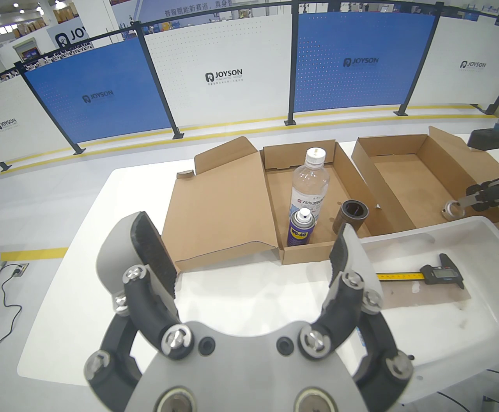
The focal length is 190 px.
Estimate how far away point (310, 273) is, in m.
0.362
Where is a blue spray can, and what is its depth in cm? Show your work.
Position in the image: (302, 222)
Edges: (289, 225), (313, 229)
Size in the image = √((313 - 289)² + (229 - 225)²) = 24 px
True size ≈ 4.1 cm
Distance from the camera = focal length · true size / size in the image = 190 · 4.1 / 24 = 32.5 cm
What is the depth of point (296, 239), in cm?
34.7
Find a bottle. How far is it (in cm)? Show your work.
Position in the image: (310, 178)
Edges: (292, 181), (327, 185)
Size in the image = √((327 - 292)² + (185 - 181)²) = 35 px
True size ≈ 6.1 cm
Distance from the camera = focal length · true size / size in the image = 190 · 6.1 / 35 = 33.1 cm
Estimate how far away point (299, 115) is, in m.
2.426
